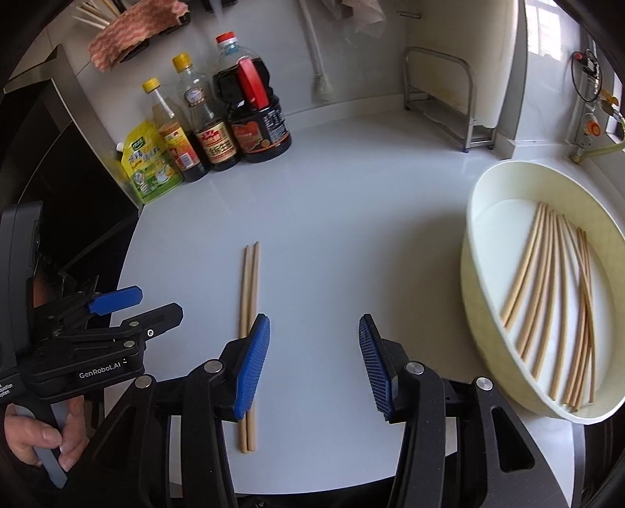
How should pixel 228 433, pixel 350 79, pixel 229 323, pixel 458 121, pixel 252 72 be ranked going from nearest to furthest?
pixel 228 433, pixel 229 323, pixel 252 72, pixel 458 121, pixel 350 79

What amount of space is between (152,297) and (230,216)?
17.3 centimetres

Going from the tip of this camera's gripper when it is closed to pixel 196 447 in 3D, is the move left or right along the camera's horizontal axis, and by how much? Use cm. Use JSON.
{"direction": "left", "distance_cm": 3.1}

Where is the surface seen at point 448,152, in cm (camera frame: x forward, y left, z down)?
(33.5, -23.3, -19.7)

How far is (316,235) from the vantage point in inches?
11.35

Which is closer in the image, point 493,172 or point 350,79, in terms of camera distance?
point 493,172

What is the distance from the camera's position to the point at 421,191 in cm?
29.4

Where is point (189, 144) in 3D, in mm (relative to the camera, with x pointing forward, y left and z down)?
(377, 242, -235)

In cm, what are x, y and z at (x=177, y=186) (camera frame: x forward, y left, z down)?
(45.9, 30.9, -18.0)

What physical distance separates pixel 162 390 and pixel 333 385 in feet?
0.516

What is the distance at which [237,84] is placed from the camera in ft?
0.969

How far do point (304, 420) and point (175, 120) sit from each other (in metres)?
0.504

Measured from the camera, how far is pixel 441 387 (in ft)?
0.208

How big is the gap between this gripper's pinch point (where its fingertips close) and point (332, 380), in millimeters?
93

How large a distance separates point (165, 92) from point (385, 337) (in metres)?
0.523

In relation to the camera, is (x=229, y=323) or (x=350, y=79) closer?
(x=229, y=323)

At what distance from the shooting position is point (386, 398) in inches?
2.69

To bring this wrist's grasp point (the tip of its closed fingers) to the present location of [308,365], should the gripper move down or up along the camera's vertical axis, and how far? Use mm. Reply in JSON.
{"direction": "down", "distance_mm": 54}

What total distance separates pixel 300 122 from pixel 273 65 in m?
0.146

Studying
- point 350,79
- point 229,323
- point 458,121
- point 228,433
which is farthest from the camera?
point 350,79

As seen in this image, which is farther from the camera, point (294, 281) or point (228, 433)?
point (294, 281)

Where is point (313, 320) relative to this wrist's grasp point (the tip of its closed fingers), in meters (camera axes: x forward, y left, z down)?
(0.101, 0.001, 0.016)

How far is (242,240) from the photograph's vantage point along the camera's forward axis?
31.0 centimetres

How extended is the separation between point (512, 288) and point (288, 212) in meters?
0.285

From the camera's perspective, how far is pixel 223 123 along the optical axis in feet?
1.193

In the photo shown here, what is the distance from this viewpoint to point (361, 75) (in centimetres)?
38.2

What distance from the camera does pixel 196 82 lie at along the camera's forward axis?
11.17 inches
